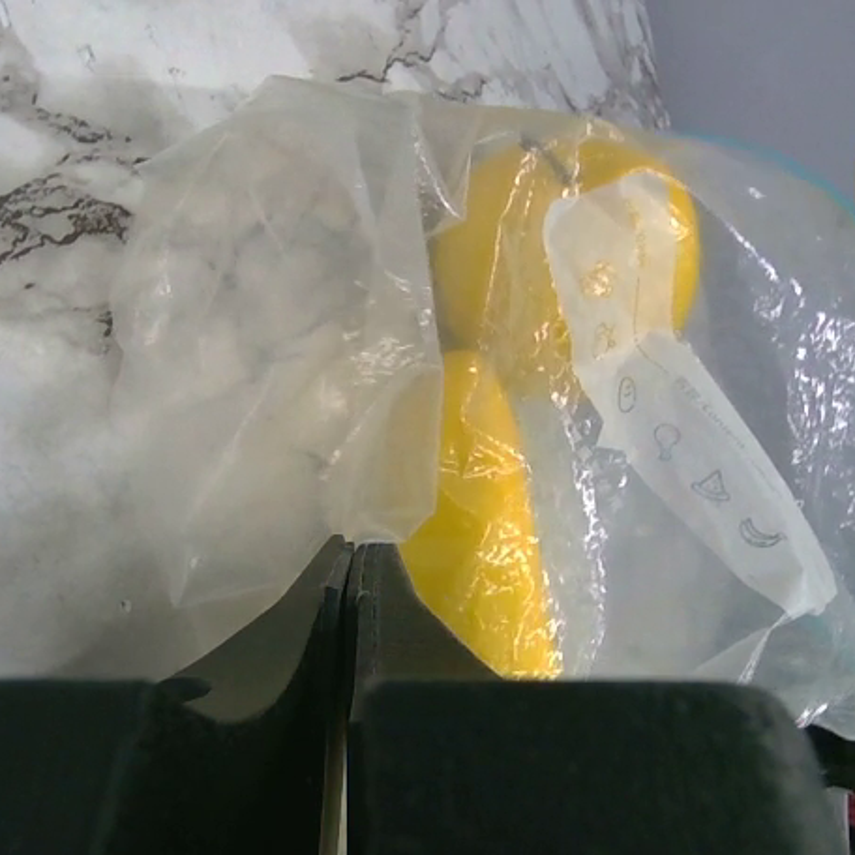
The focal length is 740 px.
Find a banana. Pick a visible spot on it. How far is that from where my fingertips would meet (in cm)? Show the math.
Where the fingertips would meet: at (355, 551), depth ≈ 14.9 cm
Banana: at (488, 544), depth ≈ 17.0 cm
Ahead = object depth - fingertip depth = 17.0 - 14.9 = 2.1 cm
Right of the fingertips ≈ 3.0 cm
Down from the fingertips ≈ 0.1 cm
Distance = √(ahead² + right² + down²) = √(2.1² + 3.0² + 0.1²) = 3.7 cm
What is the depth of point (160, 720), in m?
0.034
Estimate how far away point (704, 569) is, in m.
0.198
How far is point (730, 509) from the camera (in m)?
0.195
